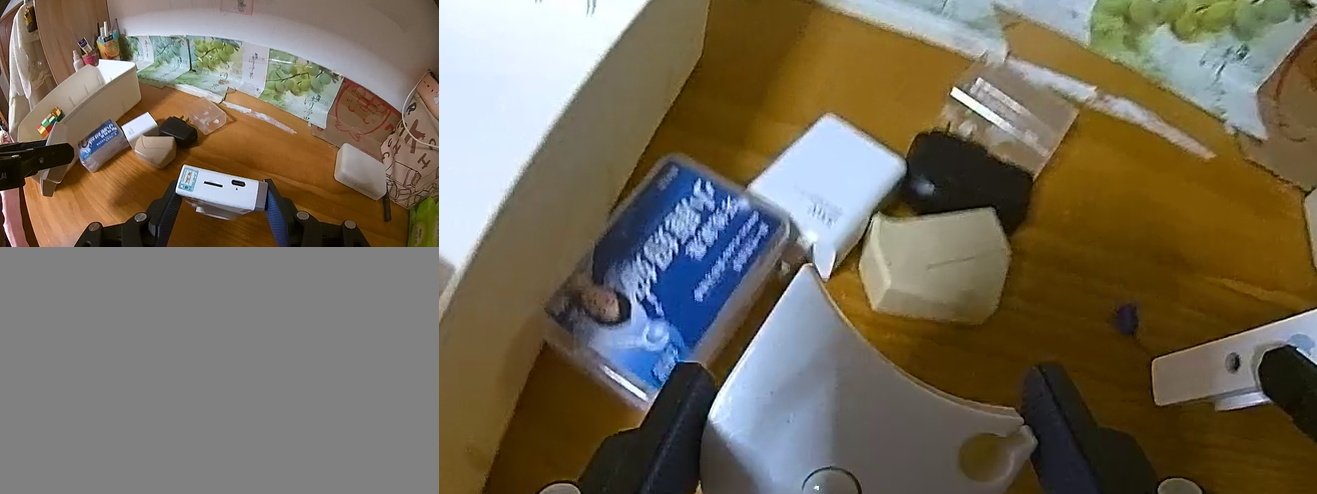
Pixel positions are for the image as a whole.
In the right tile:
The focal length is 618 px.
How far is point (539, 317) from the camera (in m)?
0.193
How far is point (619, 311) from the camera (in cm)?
19.2
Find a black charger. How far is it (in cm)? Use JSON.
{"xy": [962, 175], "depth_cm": 27.2}
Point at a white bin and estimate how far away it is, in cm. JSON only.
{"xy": [602, 127], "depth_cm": 20.0}
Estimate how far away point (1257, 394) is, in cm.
17.0
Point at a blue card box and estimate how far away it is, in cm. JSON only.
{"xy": [671, 276], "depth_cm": 20.4}
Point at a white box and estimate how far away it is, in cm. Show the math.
Position in the image: (832, 186)
Edge pixels: (790, 146), (867, 223)
Span in the image = √((867 - 790)² + (223 - 146)²) = 109 px
Real span ≈ 4.6 cm
Distance = focal length · real span / span in the image = 618 · 4.6 / 109 = 26.1 cm
